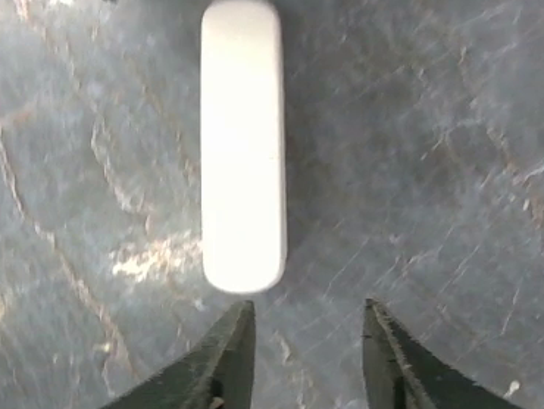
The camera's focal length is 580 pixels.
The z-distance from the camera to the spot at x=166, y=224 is 0.252 m.
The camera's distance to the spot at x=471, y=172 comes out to 0.247 m.
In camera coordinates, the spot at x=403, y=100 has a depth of 0.245 m.
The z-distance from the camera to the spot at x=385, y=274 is 0.252 m.
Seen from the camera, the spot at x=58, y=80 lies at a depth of 0.248 m.
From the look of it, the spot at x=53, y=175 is 0.251 m from the camera.
